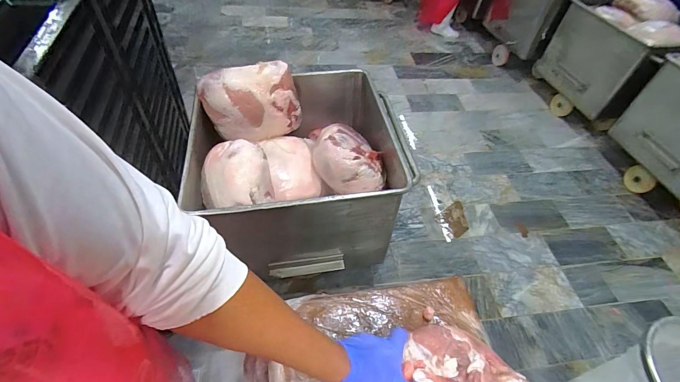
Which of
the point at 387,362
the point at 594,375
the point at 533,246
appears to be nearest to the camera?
the point at 387,362

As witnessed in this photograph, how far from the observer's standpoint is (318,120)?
146.7cm

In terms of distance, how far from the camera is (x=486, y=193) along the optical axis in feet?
5.872

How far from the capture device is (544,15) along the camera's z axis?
1976 millimetres

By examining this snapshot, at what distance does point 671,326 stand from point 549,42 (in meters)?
1.882

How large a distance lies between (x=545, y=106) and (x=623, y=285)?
116.1 centimetres

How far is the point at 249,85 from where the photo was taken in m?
1.136

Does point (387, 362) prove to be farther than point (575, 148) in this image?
No

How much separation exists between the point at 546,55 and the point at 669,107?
688mm

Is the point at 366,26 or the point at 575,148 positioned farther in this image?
the point at 366,26

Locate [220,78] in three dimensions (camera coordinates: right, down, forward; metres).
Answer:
(-0.411, -0.386, 1.157)

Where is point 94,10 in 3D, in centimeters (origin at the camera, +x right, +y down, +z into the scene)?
(-67.7, -49.7, 92.7)

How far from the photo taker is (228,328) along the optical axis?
328 mm

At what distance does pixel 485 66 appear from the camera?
7.889 ft

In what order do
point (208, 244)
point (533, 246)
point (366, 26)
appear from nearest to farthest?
point (208, 244) < point (533, 246) < point (366, 26)

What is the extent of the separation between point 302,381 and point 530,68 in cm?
238.5

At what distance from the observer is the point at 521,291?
1.451 m

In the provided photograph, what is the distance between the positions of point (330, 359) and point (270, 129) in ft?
3.250

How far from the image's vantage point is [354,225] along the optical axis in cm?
105.8

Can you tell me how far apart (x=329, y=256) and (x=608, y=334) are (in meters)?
1.158

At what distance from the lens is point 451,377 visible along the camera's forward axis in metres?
0.456

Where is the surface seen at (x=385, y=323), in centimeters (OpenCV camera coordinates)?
(8.7, 25.3, 64.0)

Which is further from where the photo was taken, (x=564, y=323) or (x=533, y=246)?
(x=533, y=246)
